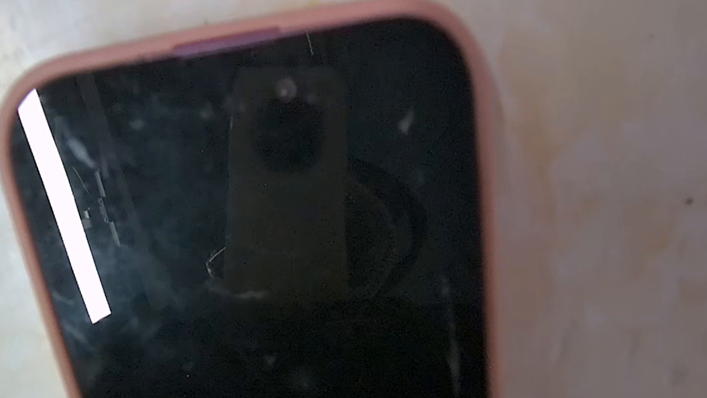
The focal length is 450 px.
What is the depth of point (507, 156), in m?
0.08
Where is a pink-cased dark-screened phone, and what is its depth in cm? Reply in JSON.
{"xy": [247, 174], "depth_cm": 7.0}
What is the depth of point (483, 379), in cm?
7.8
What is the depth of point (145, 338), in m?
0.08
